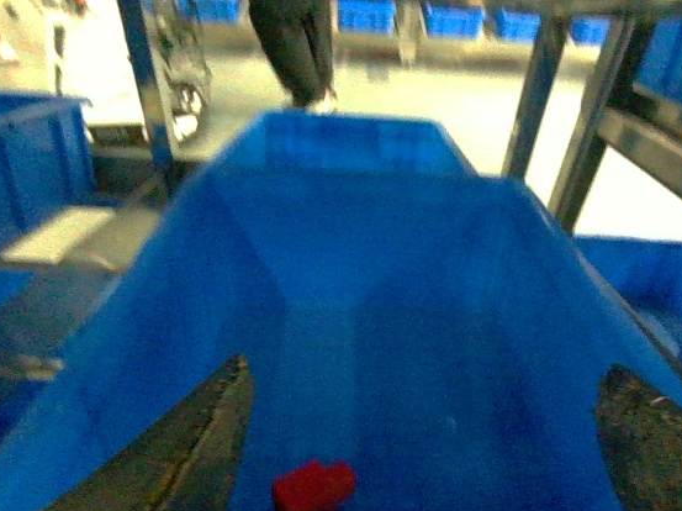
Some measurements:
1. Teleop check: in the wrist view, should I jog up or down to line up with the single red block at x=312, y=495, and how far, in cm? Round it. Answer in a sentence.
Relative to where the jaws point in the wrist view, the single red block at x=312, y=495 is 23 cm down.
